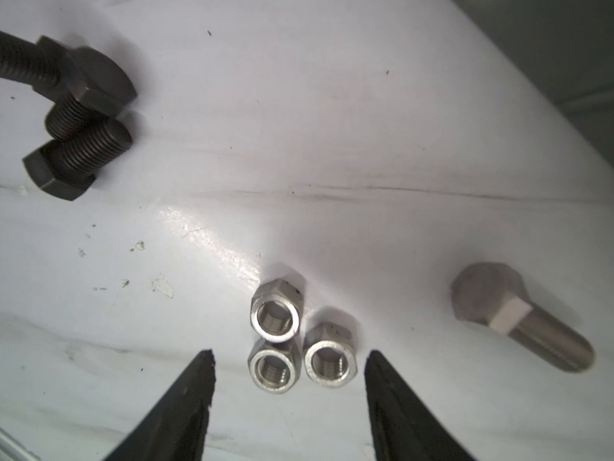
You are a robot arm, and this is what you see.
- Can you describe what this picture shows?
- Seen from above, a pale, scuffed surface holds a few dark threaded bolts, three shiny hex nuts and a grey metal bolt, with two black gripper fingers reaching in from the bottom edge.
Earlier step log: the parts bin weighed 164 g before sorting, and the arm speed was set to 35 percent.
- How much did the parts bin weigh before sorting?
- The parts bin weighed 164 g before sorting.
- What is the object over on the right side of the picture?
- It is a grey metal bolt with a thick head and a cylindrical shank.
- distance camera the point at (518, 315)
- 95 mm
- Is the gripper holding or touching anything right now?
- No, the gripper's fingers are open and nothing is held between them.
